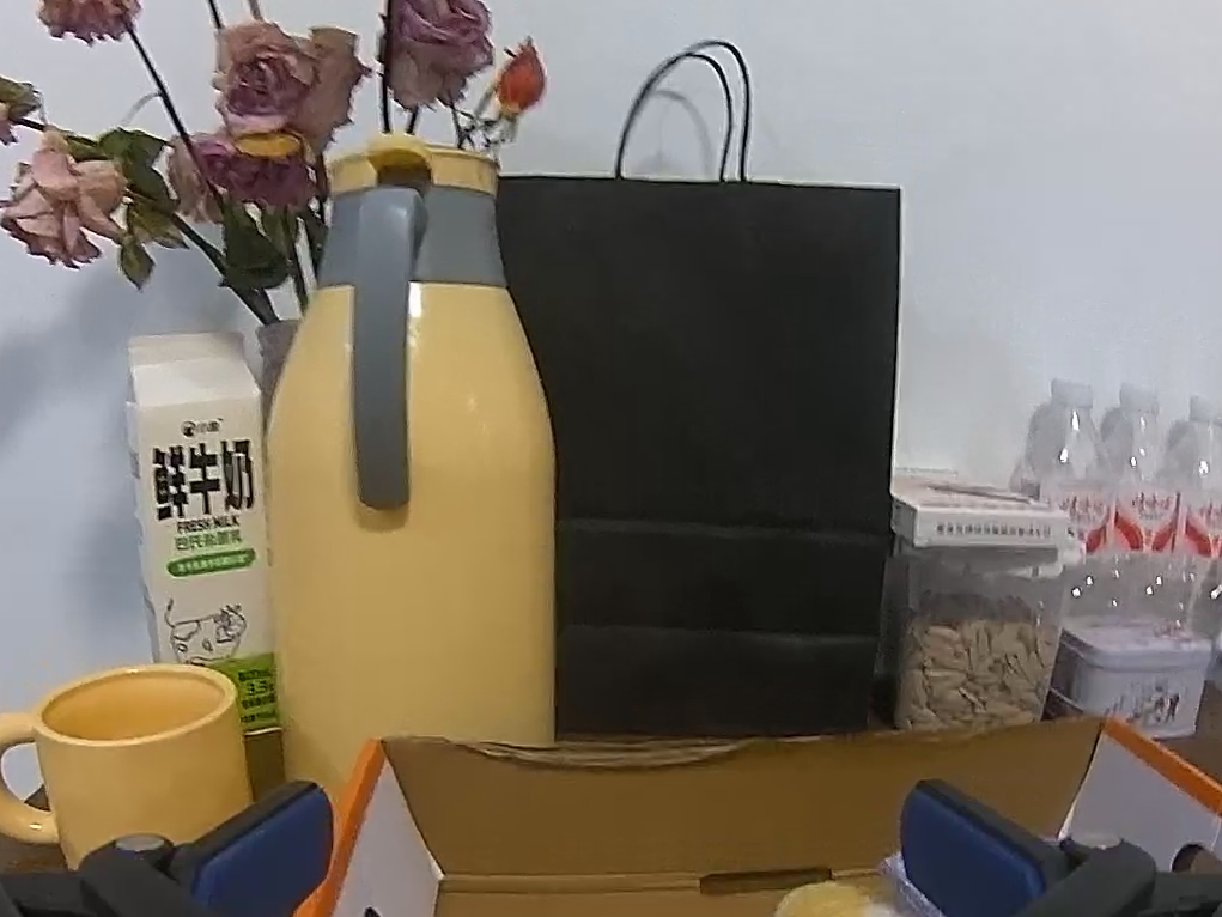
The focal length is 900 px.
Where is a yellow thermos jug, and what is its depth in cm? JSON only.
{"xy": [409, 511], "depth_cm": 35.7}
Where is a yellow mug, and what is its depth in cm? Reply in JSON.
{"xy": [128, 769], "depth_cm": 30.5}
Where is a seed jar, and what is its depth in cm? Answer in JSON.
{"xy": [978, 631], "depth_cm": 49.9}
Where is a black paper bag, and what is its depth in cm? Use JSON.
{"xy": [721, 451], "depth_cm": 50.0}
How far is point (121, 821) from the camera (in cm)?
30.8
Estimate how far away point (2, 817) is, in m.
0.32
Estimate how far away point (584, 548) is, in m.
0.51
